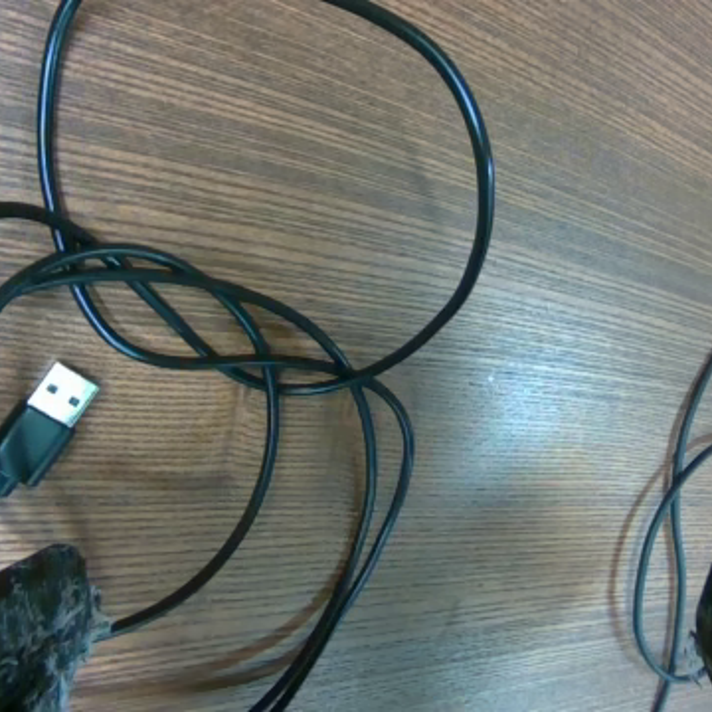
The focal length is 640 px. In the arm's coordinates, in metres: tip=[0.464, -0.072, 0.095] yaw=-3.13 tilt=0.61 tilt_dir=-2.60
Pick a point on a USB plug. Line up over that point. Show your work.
USB plug: pixel (30, 442)
Going straight down, the gripper lands at: (205, 420)
Offset right in the picture ≈ -0.045 m
Offset up in the picture ≈ 0.003 m
Picture right, in the arm's axes = (cos(yaw), sin(yaw)) = (cos(-3.13), sin(-3.13)) = (-1.000, -0.012)
Picture up, in the arm's axes = (-sin(yaw), cos(yaw)) = (0.012, -1.000)
Move = offset right * picture right + offset up * picture up = -0.045 * (-1.000, -0.012) + 0.003 * (0.012, -1.000) = (0.045, -0.002) m
Target = tip + move = (0.464, -0.072) + (0.045, -0.002) = (0.509, -0.074) m
Length of the move = sqrt(0.045^2 + (-0.002)^2) = 0.045 m
Lined up to begin with (within 0.02 m)? 0.045 >= 0.02, so no
